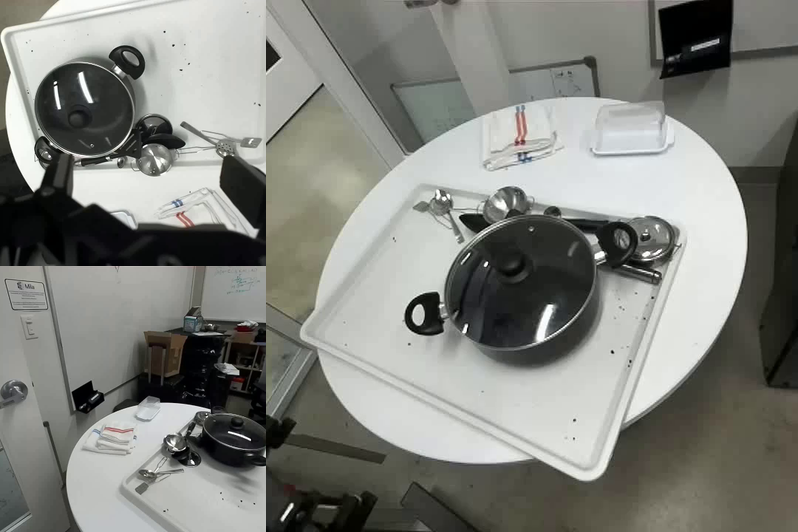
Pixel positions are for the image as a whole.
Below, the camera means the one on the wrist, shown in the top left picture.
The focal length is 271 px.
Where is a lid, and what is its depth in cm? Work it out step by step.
Location: (101, 100)
Endpoints: (34, 100), (134, 118)
Span in pixels = √((134 - 34)² + (118 - 100)²) = 102 px
True span ≈ 25.1 cm
Depth = focal length · true span / span in pixels = 271 · 25.1 / 102 = 66.7 cm
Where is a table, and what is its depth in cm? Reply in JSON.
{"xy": [113, 191], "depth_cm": 88.9}
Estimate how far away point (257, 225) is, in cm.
12.8
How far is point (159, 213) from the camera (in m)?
0.885
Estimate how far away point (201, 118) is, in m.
0.714
